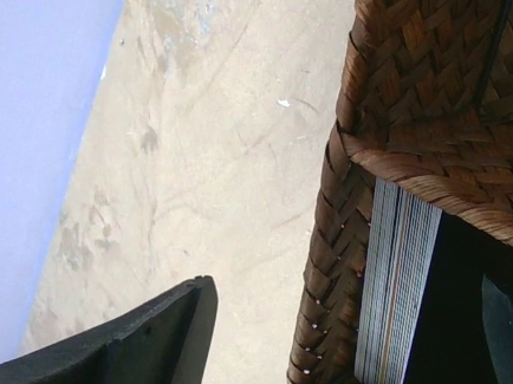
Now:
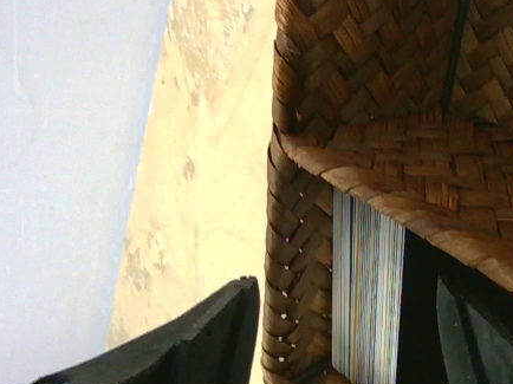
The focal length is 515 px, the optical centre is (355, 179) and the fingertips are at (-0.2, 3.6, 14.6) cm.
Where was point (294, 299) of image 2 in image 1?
[326, 308]
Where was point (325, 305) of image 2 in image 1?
[352, 313]
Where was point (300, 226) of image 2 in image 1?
[342, 231]
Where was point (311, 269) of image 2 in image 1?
[344, 276]
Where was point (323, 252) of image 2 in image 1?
[357, 258]
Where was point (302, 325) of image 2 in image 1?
[330, 335]
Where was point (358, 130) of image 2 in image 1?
[409, 131]
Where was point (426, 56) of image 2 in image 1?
[467, 55]
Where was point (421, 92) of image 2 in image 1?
[458, 93]
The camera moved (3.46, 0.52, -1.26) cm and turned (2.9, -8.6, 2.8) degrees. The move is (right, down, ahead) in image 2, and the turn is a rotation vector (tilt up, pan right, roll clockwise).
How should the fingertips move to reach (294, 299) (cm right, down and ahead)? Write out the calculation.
In image 1: (326, 308)
Lens distortion: small
Without the rotation = (326, 308) rotated by (-2.9, 8.6, -2.8) degrees = (411, 336)
Shift in x = 411 - 294 = 117 px
Pixels from centre = 411 - 355 = 56 px
Depth = (focal length * move right - pixels from centre * move ahead) / shift = (515 * 3.46 - 56 * (-1.26)) / 117 = (1781.9 - (-70.56)) / 117 = 1852.46 / 117 = 15.8 cm
Right of the camera = (x - centre x) * depth / focal length = (294 - 355) * 15.8 / 515 = -1.9 cm
Down from the camera = (y - centre y) * depth / focal length = (299 - 179) * 15.8 / 515 = 3.7 cm
Offset = (right, down, depth) - fingertips = (-1.9, 3.7, 15.8) - (-0.2, 3.6, 14.6) = (-1.7, 0.1, 1.2) cm
Between the fingers? maybe
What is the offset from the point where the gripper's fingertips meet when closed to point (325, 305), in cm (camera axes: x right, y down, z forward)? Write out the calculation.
In image 1: (352, 313)
Lens distortion: small
Without the rotation = (352, 313) rotated by (-2.9, 8.6, -2.8) degrees = (438, 341)
Shift in x = 438 - 325 = 113 px
Pixels from centre = 438 - 355 = 83 px
Depth = (focal length * move right - pixels from centre * move ahead) / shift = (515 * 3.46 - 83 * (-1.26)) / 113 = (1781.9 - (-104.58)) / 113 = 1886.48 / 113 = 16.7 cm
Right of the camera = (x - centre x) * depth / focal length = (325 - 355) * 16.7 / 515 = -1.0 cm
Down from the camera = (y - centre y) * depth / focal length = (305 - 179) * 16.7 / 515 = 4.1 cm
Offset = (right, down, depth) - fingertips = (-1.0, 4.1, 16.7) - (-0.2, 3.6, 14.6) = (-0.8, 0.5, 2.1) cm
Between the fingers? maybe
